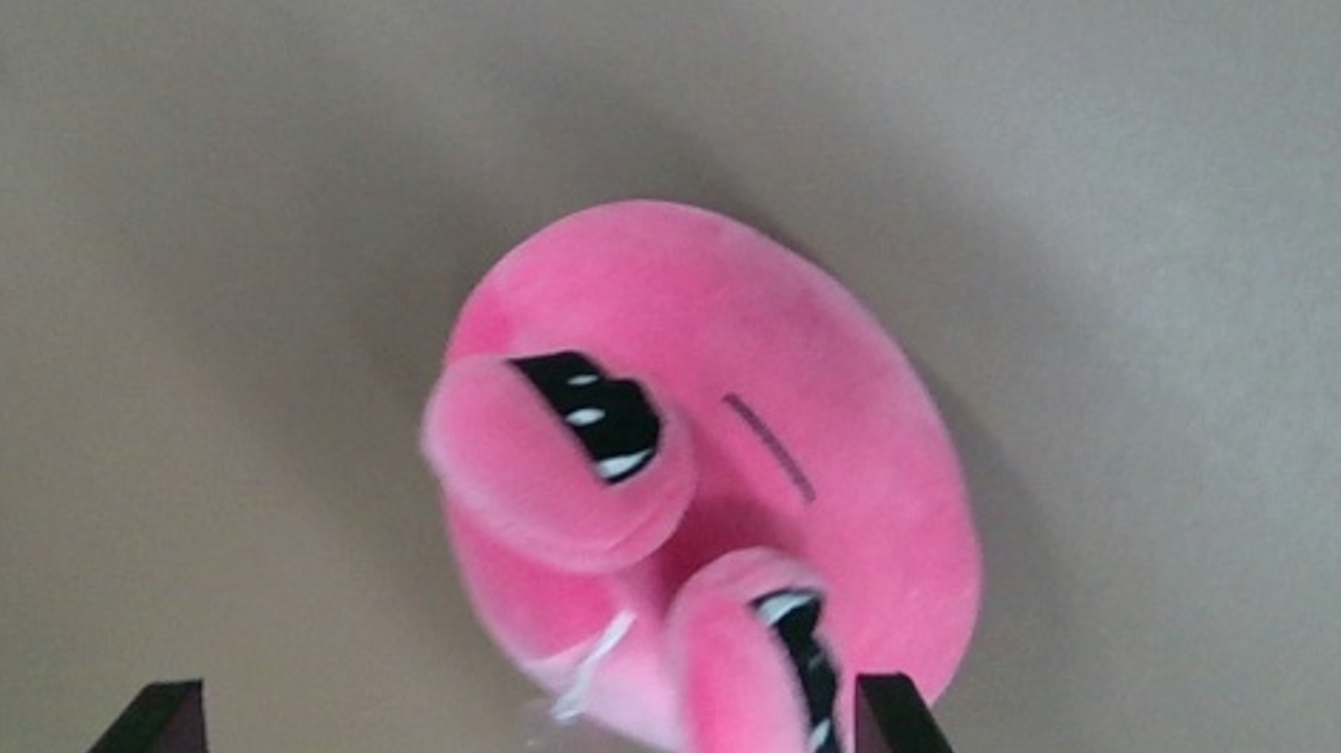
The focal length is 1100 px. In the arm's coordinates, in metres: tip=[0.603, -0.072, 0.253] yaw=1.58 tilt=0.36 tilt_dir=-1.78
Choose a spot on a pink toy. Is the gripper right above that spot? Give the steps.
Pink toy: pixel (694, 461)
Where the gripper would land: (713, 521)
Error right in the picture ≈ -0.005 m
Error up in the picture ≈ 0.015 m
Picture right, in the arm's axes = (cos(yaw), sin(yaw)) = (cos(1.58), sin(1.58)) = (-0.009, 1.000)
Picture up, in the arm's axes = (-sin(yaw), cos(yaw)) = (-1.000, -0.009)
Move = error right × picture right + error up × picture up = -0.005 × (-0.009, 1.000) + 0.015 × (-1.000, -0.009) = (-0.015, -0.005) m
Goal = tip + move = (0.603, -0.072) + (-0.015, -0.005) = (0.588, -0.077) m
Distance to move = √((-0.015)² + (-0.005)²) = 0.016 m
Lined up (within 0.02 m)? 0.016 < 0.02, so yes
